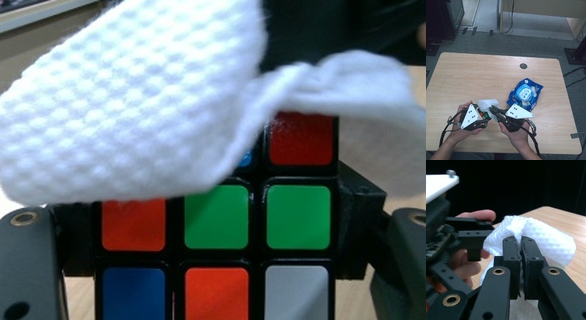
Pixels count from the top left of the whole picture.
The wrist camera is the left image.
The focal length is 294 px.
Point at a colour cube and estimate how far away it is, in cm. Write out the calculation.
Position in the image: (216, 245)
Edge pixels: (93, 216), (336, 216)
Size in pixels = 336 - 93 = 243 px
True size ~ 6.0 cm
Distance from the camera = focal length * true size / size in pixels = 294 * 6.0 / 243 = 7.3 cm
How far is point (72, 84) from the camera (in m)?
0.071
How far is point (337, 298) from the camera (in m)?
0.179
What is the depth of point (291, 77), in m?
0.067
